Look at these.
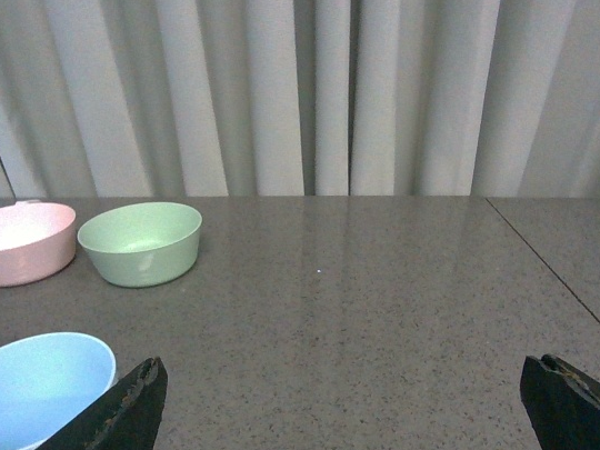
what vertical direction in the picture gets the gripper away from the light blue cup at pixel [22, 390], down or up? Up
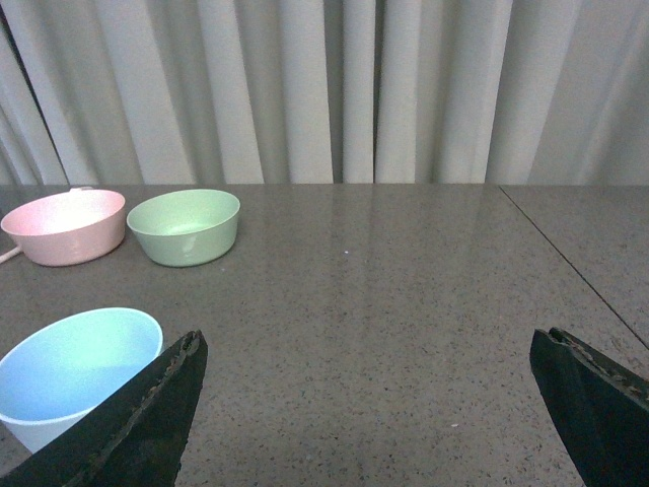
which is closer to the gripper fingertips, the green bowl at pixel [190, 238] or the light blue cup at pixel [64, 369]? The light blue cup
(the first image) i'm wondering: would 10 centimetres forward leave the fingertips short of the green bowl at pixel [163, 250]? Yep
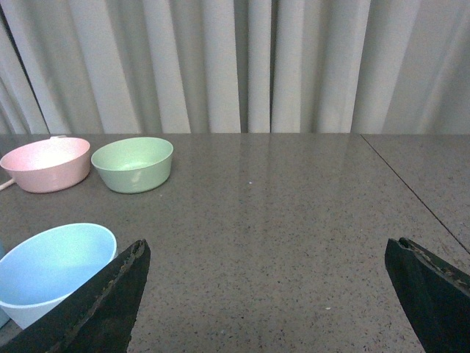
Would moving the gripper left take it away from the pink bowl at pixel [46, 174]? Nope
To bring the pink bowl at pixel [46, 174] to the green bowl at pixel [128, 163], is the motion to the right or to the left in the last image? Right
